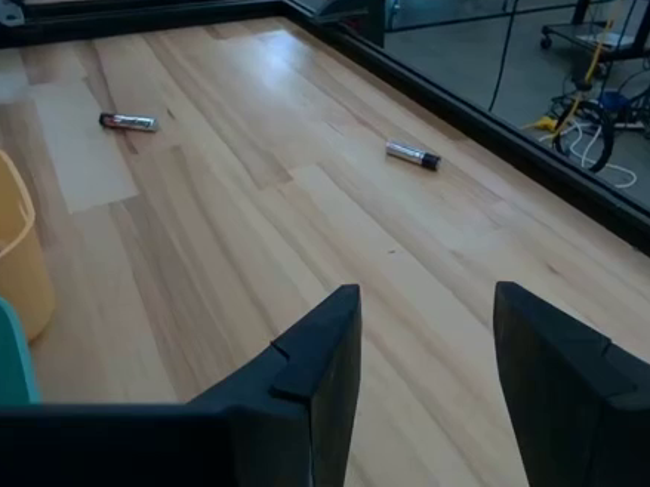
**Fingertips to the black-and-copper battery at [403, 151]: how far? No need to be exact.**
270 millimeters

